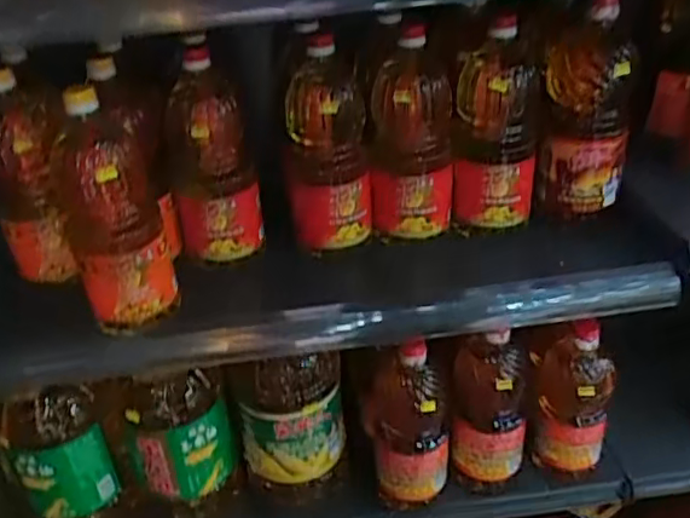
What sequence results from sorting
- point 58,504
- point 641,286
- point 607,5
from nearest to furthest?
point 607,5 < point 641,286 < point 58,504

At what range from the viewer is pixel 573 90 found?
2.784ft

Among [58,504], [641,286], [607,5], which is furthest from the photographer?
[58,504]

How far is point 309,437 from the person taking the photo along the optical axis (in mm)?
929

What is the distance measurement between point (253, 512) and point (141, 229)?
0.498 meters

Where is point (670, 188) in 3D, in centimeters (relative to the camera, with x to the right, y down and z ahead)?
(39.3, -8.6, 84.6)

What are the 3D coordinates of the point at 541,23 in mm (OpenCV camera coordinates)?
(210, -251, 742)

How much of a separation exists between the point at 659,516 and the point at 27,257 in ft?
3.562

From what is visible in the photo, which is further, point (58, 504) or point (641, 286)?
point (58, 504)

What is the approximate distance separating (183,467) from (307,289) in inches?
12.27

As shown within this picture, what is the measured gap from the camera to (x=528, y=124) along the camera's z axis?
80.0cm

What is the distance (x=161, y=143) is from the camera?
2.912 ft

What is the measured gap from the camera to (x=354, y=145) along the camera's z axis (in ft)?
2.652

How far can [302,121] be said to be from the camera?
0.877 metres

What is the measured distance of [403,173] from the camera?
0.818 metres

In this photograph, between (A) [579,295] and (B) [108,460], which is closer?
(A) [579,295]

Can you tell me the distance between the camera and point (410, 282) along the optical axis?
2.835 feet

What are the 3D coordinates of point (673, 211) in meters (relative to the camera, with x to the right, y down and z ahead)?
(0.400, -0.058, 0.852)

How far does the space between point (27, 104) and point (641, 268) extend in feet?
2.422

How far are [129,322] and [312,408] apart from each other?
27.0cm

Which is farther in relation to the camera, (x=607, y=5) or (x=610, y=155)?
(x=610, y=155)

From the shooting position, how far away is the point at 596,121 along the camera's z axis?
78.7 cm

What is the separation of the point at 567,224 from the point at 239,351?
43.5 centimetres
